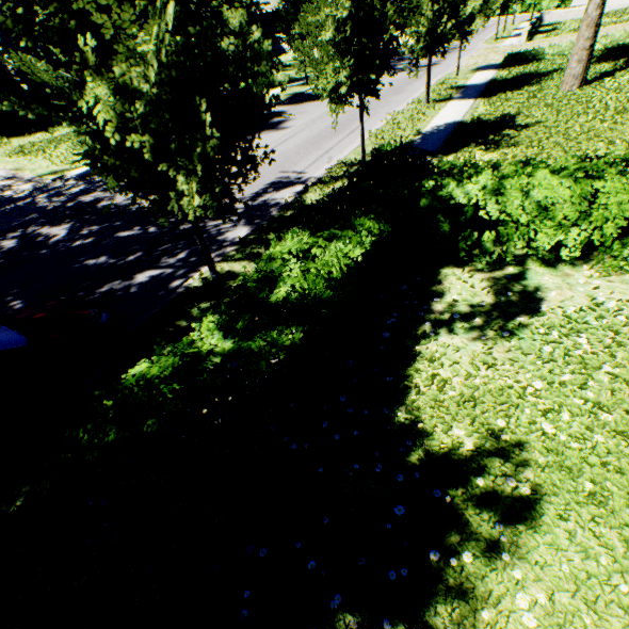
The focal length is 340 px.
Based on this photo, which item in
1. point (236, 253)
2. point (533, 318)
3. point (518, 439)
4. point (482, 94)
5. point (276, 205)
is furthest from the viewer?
point (482, 94)

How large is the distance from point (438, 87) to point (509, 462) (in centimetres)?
2156

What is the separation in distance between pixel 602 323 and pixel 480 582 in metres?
3.72

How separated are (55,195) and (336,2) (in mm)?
12343

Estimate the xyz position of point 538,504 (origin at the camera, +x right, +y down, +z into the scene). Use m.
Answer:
(2.13, 1.80, 3.20)

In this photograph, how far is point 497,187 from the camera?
17.4 feet

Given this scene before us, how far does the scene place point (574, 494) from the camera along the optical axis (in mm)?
3173

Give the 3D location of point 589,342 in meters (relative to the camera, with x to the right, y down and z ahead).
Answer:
(3.60, 0.37, 4.38)

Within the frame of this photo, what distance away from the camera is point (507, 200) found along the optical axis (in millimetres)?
5296

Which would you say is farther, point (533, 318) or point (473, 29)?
point (473, 29)

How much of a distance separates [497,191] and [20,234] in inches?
536

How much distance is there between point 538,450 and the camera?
11.6 ft

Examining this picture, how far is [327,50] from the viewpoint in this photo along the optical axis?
9.13 meters

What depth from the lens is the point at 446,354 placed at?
15.8 feet

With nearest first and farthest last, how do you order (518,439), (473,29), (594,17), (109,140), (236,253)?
(518,439) → (109,140) → (236,253) → (594,17) → (473,29)

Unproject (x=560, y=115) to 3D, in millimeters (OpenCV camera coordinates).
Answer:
(8617, -6966, 11596)

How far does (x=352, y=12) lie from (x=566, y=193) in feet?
23.0

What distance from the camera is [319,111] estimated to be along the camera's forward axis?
18.9 m

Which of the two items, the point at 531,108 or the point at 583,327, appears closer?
the point at 583,327

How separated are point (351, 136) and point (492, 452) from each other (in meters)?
14.1

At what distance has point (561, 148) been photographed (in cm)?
948

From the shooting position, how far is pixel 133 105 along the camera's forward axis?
15.6 feet

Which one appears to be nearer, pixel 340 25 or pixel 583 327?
pixel 583 327
